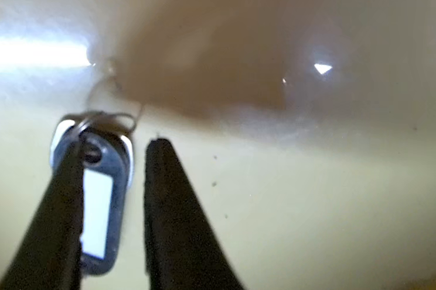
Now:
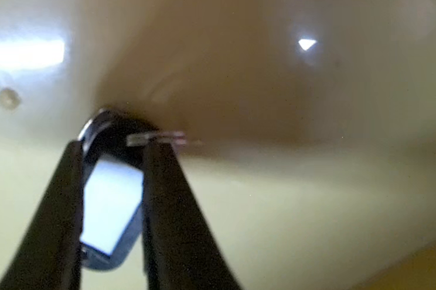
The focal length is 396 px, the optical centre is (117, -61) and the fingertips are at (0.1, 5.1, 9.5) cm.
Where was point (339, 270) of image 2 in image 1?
[416, 256]
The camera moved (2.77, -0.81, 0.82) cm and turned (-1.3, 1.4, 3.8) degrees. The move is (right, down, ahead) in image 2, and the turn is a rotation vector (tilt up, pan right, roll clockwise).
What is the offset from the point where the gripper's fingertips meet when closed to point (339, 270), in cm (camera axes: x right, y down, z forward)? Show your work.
In image 1: (416, 256)
Lens distortion: small
Corrected for the turn = (416, 256) rotated by (1.3, -1.4, -3.8) degrees = (415, 217)
Parallax in x = 415 − 339 = 76 px
Pixels from centre = 415 − 117 = 298 px
Depth = (focal length × move right − pixels from centre × move ahead) ÷ parallax = (396 × 2.77 − 298 × 0.82) ÷ 76 = (1096.92 − 244.36) ÷ 76 = 852.56 ÷ 76 = 11.2 cm
Right of the camera ≈ 6.2 cm
Down from the camera ≈ 8.8 cm
Offset = (right, down, depth) − fingertips = (6.2, 8.8, 11.2) − (0.1, 5.1, 9.5) = (6.1, 3.7, 1.7) cm
Would the fingertips close on that exact spot? no
